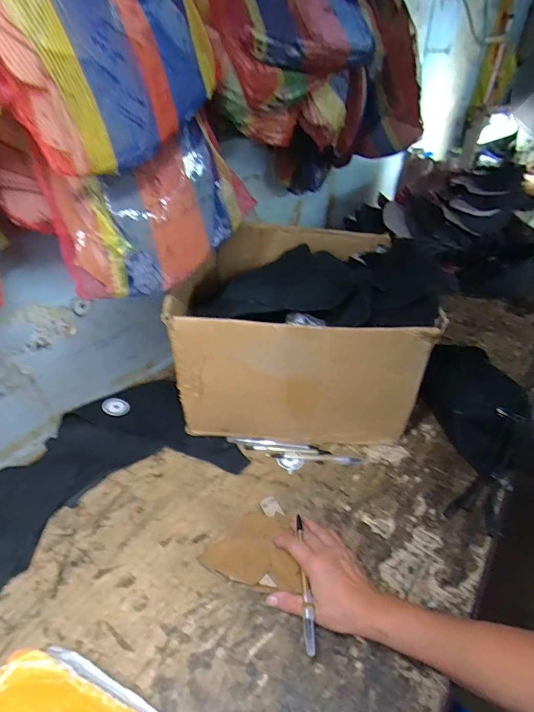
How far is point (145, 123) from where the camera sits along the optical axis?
412 millimetres

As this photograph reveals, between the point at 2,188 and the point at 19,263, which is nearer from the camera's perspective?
the point at 2,188

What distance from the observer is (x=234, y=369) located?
1.788ft

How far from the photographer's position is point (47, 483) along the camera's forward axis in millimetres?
580

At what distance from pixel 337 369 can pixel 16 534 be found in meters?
0.467

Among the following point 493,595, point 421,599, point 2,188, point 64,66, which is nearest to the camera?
point 64,66

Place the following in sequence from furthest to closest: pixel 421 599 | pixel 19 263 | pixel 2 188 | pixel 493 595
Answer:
pixel 493 595
pixel 19 263
pixel 421 599
pixel 2 188

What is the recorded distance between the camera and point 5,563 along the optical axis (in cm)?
49.0

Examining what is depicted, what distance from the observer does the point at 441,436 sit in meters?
0.662

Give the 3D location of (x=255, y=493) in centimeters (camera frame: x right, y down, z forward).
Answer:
(-1.7, 19.7, 58.0)

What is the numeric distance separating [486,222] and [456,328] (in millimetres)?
347

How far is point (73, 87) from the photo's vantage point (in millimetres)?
344

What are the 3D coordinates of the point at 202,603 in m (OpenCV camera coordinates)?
(-0.073, 0.283, 0.462)

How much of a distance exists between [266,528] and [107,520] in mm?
215

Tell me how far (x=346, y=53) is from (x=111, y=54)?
33.1 cm

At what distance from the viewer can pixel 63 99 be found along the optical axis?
1.121 feet

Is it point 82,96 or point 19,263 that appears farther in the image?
point 19,263

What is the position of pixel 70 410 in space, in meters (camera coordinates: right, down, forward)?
(-0.329, 0.092, 0.676)

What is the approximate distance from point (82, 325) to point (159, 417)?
0.653 feet

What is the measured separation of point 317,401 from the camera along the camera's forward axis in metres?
0.585

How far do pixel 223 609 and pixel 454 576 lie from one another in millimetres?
278

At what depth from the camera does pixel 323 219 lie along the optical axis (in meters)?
1.141

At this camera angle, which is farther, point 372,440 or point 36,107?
point 372,440
